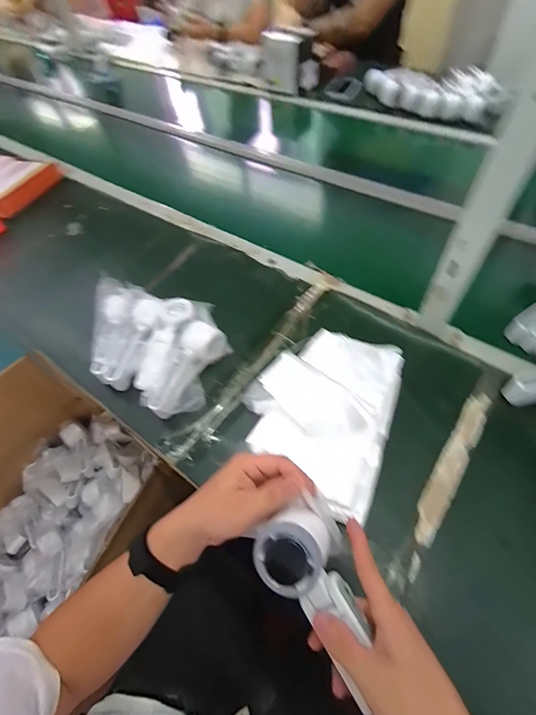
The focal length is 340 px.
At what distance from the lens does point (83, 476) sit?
2.774 ft

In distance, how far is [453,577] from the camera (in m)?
0.463

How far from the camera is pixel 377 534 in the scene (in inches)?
17.01

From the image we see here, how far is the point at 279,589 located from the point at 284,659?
1.040 ft

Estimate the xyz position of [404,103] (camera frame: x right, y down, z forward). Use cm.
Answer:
(39.7, -74.0, 98.7)

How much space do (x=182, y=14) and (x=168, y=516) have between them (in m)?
1.913

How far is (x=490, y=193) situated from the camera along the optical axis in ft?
1.220

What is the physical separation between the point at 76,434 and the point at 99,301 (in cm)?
49.7

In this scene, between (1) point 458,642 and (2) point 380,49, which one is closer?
(1) point 458,642

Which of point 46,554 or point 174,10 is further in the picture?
point 174,10

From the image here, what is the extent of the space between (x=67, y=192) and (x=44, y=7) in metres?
1.905

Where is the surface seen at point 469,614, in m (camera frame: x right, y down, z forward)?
(0.252, 0.321, 0.424)

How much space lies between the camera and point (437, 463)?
0.457 m

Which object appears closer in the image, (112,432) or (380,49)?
(112,432)

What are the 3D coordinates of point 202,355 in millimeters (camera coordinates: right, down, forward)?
(-106, -3, 544)

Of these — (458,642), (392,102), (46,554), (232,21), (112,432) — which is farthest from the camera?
(232,21)

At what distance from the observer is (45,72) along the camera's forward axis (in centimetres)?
168.4

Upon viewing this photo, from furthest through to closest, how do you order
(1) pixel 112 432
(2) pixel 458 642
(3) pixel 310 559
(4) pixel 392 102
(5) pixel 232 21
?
(5) pixel 232 21 > (4) pixel 392 102 > (1) pixel 112 432 > (2) pixel 458 642 > (3) pixel 310 559

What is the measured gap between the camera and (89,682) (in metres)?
0.331

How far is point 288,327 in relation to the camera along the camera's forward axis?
1.950ft

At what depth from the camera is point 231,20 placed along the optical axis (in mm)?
1480

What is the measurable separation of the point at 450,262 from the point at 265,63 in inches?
50.20

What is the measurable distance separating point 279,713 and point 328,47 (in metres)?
1.781
